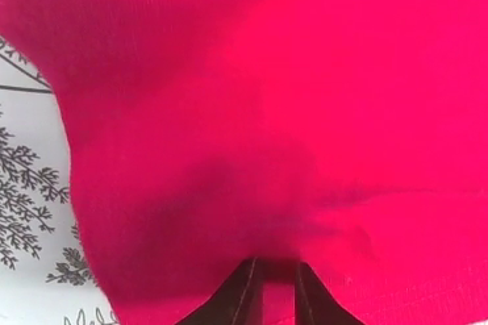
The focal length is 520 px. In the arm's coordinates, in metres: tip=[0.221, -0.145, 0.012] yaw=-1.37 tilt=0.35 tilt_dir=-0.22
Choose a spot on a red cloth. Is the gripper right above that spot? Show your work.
Red cloth: pixel (430, 95)
Spot straight below the gripper: (273, 268)
Offset right in the picture ≈ 0.039 m
Offset up in the picture ≈ 0.051 m
Picture right, in the arm's axes = (cos(yaw), sin(yaw)) = (cos(-1.37), sin(-1.37)) = (0.199, -0.980)
Picture up, in the arm's axes = (-sin(yaw), cos(yaw)) = (0.980, 0.199)
Move = offset right × picture right + offset up × picture up = 0.039 × (0.199, -0.980) + 0.051 × (0.980, 0.199) = (0.058, -0.028) m
Goal = tip + move = (0.221, -0.145) + (0.058, -0.028) = (0.279, -0.173) m
Distance to move = √(0.058² + (-0.028)²) = 0.064 m
Lined up (within 0.02 m)? 0.064 ≥ 0.02, so no
